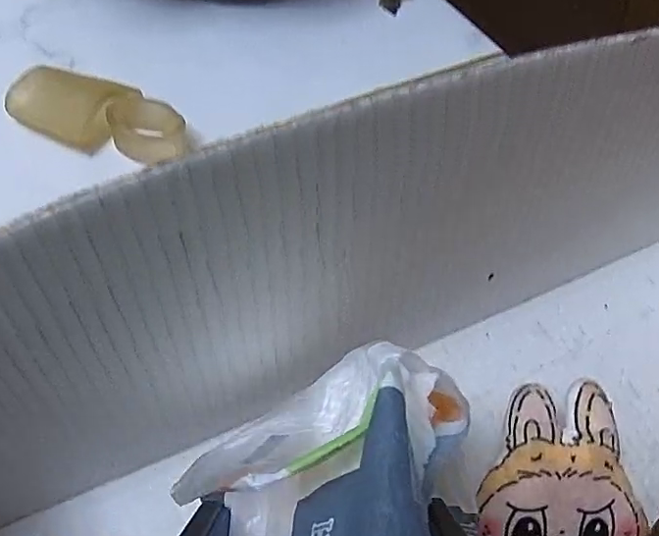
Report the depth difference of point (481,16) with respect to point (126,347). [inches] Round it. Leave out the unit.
57

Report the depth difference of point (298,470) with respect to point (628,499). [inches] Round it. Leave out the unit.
-2

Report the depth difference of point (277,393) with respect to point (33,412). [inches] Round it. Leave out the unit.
2

